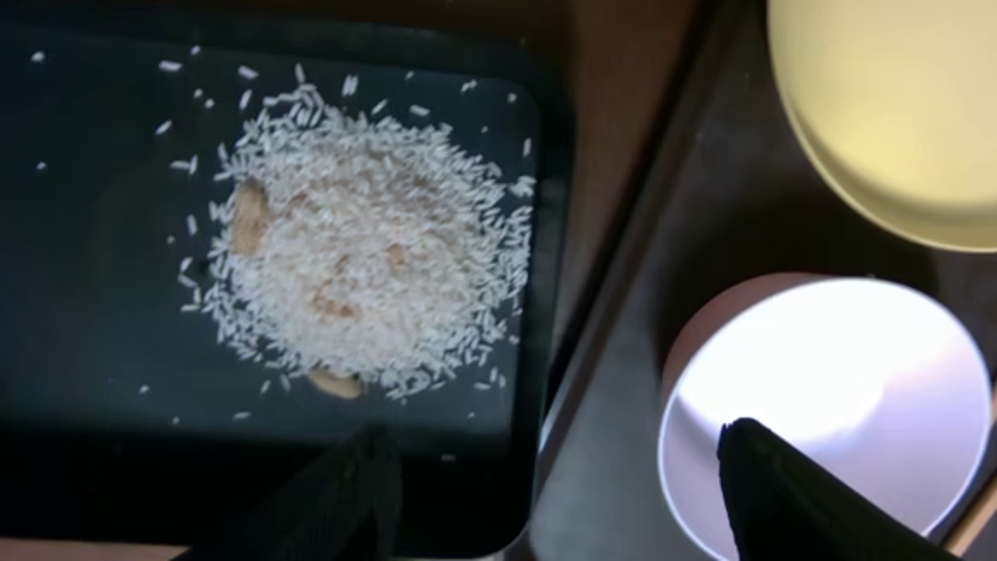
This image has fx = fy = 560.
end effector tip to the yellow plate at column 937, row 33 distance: 21.7 centimeters
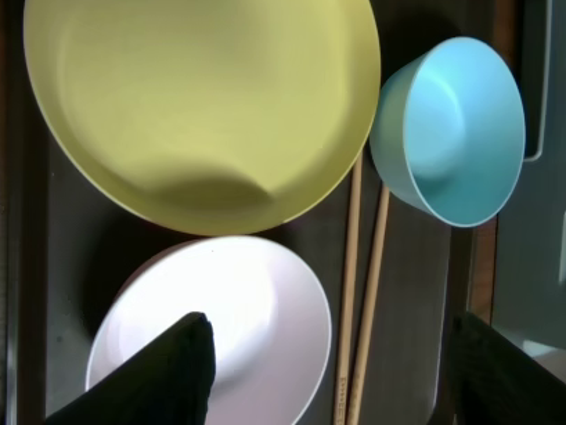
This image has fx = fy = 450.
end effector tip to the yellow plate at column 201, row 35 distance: 19.4 centimeters
